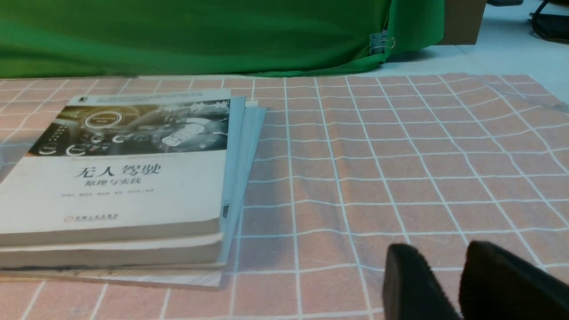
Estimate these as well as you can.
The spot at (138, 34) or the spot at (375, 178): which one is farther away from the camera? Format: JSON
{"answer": "spot at (138, 34)"}
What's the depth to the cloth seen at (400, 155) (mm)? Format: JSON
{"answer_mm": 432}
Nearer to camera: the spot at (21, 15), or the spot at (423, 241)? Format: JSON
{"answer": "spot at (423, 241)"}
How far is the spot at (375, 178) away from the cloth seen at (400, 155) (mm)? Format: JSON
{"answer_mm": 54}
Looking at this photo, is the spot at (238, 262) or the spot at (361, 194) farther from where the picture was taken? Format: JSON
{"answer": "spot at (361, 194)"}
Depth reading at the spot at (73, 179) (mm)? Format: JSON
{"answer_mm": 317}
